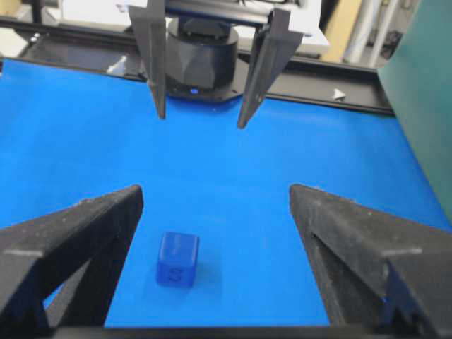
> I'm about to grab the blue block seen at (x=178, y=254). How wide is it? Use centimeters. Round it.
approximately 4 centimetres
> closer to camera: the blue block seen at (x=178, y=254) or the blue cloth seen at (x=83, y=134)?
the blue block
> The blue block seen at (x=178, y=254) and the blue cloth seen at (x=83, y=134): distance? Use centimeters. Round it.
approximately 28 centimetres
> Please tell me how long the blue block seen at (x=178, y=254) is. Use centimeters. Round it.
approximately 5 centimetres
